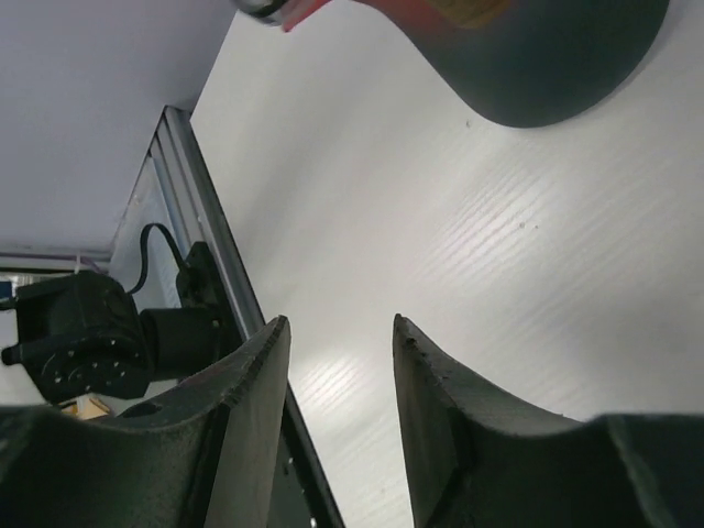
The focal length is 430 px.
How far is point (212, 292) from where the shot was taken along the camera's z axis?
1.314 feet

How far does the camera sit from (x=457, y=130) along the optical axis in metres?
0.226

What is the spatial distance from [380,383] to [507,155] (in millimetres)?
146

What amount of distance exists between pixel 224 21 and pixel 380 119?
0.327 m

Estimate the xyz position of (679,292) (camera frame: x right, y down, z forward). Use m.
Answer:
(0.118, 0.009, 0.154)

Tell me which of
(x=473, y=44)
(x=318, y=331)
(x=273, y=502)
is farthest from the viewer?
(x=273, y=502)

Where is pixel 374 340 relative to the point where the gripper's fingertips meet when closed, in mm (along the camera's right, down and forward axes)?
(18, 24, 114)

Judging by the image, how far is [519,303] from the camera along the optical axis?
0.197 metres

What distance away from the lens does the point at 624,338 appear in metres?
0.166

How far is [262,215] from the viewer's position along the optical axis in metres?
0.363

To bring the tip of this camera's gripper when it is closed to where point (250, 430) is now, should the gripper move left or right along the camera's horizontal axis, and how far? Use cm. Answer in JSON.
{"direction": "left", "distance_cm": 1.7}

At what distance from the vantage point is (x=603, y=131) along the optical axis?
0.174 m

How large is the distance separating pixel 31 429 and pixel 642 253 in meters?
0.189

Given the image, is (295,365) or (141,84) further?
(141,84)

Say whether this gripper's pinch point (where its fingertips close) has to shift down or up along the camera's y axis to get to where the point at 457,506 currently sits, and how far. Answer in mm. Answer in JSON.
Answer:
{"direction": "down", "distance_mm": 18}

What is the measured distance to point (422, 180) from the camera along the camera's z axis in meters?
0.241

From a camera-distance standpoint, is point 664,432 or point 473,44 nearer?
point 664,432

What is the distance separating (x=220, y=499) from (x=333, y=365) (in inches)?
8.85

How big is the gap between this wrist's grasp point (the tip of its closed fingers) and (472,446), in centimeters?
9.1

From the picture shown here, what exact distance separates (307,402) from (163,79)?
0.421 m

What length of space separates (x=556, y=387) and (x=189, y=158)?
444mm

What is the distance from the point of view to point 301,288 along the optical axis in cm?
31.9

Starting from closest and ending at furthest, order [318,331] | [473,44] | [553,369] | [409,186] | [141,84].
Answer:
[473,44], [553,369], [409,186], [318,331], [141,84]

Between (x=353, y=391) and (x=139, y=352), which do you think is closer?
(x=353, y=391)

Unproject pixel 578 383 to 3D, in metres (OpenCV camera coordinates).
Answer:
(0.094, 0.048, 0.178)

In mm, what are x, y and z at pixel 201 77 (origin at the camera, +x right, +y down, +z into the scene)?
(-183, -232, 522)

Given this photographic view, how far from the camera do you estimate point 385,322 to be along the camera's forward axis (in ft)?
0.843
